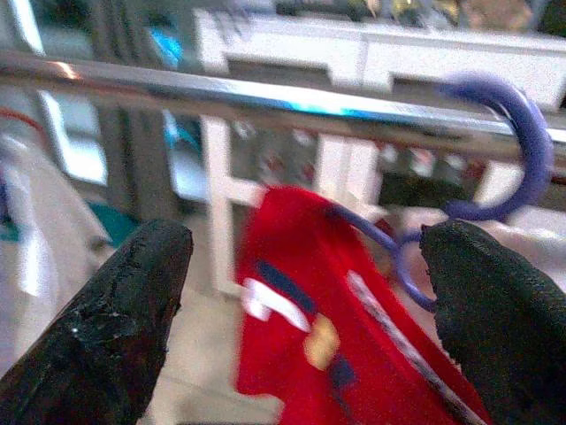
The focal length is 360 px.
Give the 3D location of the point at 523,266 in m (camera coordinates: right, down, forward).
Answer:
(0.050, 0.012, 0.073)

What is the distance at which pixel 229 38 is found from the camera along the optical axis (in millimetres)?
764

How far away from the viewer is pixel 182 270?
0.092 m

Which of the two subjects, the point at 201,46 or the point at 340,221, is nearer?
the point at 340,221

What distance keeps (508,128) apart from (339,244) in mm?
140

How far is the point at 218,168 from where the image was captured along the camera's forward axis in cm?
94.6

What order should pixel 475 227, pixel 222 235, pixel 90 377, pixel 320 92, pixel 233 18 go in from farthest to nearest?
1. pixel 222 235
2. pixel 233 18
3. pixel 320 92
4. pixel 475 227
5. pixel 90 377

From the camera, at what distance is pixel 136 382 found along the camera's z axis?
6.7 cm

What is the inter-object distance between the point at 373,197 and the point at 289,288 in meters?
0.625

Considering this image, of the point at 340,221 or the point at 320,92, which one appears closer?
the point at 320,92

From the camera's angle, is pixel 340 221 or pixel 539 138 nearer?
pixel 539 138

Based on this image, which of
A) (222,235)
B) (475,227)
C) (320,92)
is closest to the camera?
(475,227)

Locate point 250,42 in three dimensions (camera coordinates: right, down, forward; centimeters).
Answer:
(-6.6, -35.4, 75.3)

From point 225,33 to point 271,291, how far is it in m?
0.630

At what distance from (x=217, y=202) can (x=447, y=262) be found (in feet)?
3.094

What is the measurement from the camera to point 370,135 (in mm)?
139

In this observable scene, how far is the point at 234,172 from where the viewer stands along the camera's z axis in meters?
0.973

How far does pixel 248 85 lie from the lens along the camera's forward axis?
0.458 feet

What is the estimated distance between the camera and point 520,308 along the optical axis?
0.067 meters

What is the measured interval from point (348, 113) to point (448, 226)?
0.063 metres

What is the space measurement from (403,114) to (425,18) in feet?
2.221

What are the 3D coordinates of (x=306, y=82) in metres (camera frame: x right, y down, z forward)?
(0.010, -0.049, 0.139)

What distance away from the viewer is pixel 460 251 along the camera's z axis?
3.34 inches
